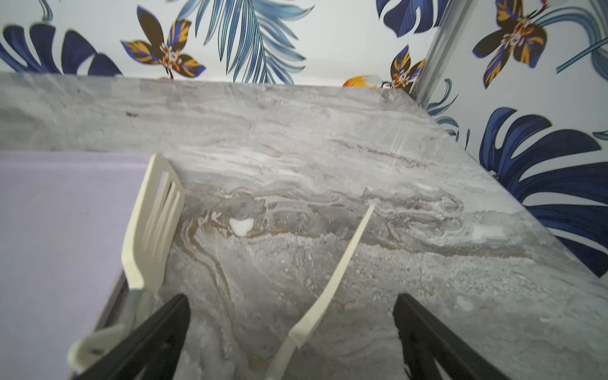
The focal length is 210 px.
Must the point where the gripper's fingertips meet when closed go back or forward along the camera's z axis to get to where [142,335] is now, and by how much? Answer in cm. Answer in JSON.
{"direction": "back", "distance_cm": 3.0}

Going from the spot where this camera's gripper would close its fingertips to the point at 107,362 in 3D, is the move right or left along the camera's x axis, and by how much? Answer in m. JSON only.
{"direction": "left", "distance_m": 0.054}

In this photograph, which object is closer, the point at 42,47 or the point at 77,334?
the point at 77,334

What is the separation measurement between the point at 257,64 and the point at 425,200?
366mm

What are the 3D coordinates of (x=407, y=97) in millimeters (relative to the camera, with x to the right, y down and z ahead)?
(213, -156, 402)

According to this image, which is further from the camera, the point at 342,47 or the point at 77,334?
the point at 342,47

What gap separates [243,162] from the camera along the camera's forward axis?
9.43 inches

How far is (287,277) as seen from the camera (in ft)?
0.507

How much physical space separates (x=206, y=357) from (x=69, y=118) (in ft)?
1.157

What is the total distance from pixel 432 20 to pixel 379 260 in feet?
1.461

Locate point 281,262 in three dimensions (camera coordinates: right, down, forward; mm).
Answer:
(-11, 54, 162)

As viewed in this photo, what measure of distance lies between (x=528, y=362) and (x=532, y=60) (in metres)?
0.339

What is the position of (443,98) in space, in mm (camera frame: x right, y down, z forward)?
(296, -161, 423)

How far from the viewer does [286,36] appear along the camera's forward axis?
0.388 metres

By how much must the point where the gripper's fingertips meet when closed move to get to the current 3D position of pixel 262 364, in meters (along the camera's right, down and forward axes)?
(-0.024, 0.043, 0.026)

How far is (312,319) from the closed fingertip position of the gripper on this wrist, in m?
0.053

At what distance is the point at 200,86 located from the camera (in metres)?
0.366

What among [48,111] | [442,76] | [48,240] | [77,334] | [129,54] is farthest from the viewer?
[442,76]

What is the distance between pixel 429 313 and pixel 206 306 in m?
0.127

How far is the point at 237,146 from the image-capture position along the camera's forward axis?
258 millimetres

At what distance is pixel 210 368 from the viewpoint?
0.083m

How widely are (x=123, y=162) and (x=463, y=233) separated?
33.5 cm

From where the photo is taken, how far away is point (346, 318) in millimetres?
139

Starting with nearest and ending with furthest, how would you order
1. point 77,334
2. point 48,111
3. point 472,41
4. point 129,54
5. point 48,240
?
1. point 77,334
2. point 48,240
3. point 48,111
4. point 472,41
5. point 129,54

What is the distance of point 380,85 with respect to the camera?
456 mm

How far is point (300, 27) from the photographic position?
0.380 m

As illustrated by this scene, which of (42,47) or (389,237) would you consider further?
(42,47)
